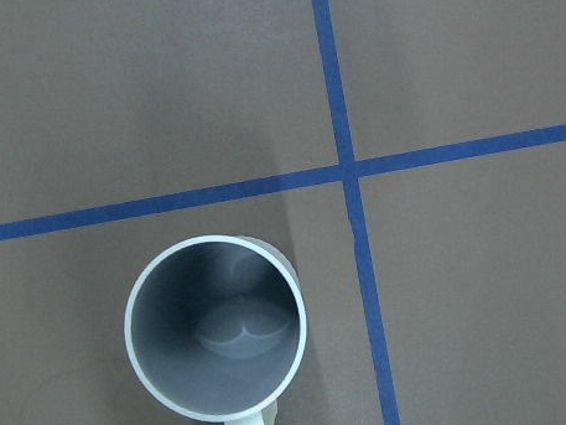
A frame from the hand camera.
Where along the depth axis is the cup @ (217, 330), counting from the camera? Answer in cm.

36.3

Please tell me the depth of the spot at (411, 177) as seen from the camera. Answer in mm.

360

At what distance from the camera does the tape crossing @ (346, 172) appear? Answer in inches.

14.2

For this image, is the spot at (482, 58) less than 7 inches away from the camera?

No.

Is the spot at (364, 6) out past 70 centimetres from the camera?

No.

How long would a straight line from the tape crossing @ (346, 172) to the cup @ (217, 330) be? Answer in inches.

5.1

